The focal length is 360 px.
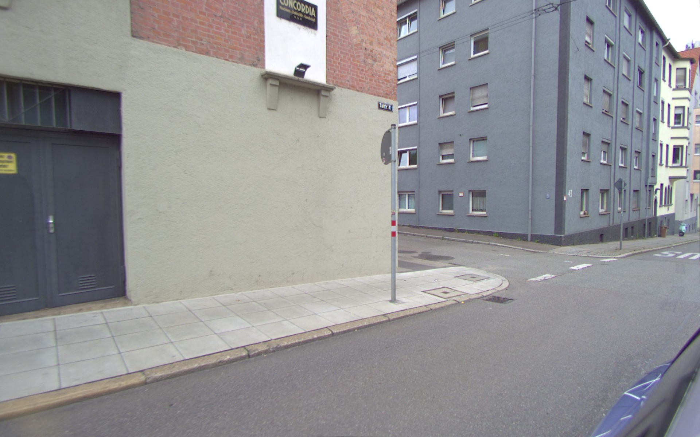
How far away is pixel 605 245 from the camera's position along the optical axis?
54.5 ft

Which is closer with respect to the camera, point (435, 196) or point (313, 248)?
point (313, 248)

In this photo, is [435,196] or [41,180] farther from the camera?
[435,196]

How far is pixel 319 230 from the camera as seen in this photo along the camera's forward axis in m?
7.30

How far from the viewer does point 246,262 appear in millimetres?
6304

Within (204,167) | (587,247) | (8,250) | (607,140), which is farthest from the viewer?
(607,140)

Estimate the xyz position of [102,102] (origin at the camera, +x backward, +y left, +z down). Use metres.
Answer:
(-4.96, 3.33, -1.48)

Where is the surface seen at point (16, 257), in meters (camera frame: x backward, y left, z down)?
(-4.55, 4.13, 0.53)

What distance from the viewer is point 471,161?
1926 cm

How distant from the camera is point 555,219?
16275 millimetres

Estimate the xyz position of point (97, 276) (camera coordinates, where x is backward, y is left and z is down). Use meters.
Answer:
(-5.13, 3.51, 0.86)

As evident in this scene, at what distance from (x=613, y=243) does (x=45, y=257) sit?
22.5m

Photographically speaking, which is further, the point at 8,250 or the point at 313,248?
the point at 313,248

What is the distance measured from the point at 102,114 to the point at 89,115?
149 millimetres

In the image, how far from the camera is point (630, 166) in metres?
22.7

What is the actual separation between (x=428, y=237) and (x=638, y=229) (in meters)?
16.7

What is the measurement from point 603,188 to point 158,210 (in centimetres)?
2220

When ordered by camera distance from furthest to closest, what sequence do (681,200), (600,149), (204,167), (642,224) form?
(681,200) → (642,224) → (600,149) → (204,167)

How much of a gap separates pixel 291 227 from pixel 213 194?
5.21 ft

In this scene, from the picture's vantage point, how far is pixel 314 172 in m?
7.16

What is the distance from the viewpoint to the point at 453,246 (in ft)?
48.9

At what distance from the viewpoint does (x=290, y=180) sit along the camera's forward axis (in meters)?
6.84

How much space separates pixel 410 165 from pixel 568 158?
8.93 m
